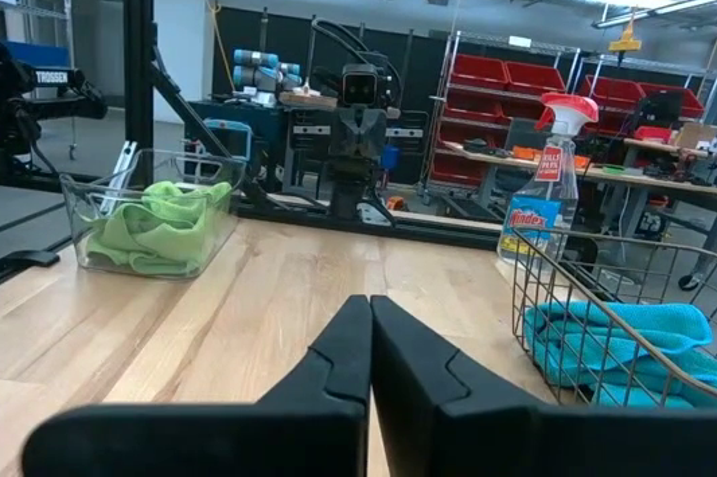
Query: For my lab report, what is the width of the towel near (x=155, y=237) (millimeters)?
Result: ~139 mm.
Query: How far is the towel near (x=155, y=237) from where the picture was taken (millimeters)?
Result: ~488 mm.
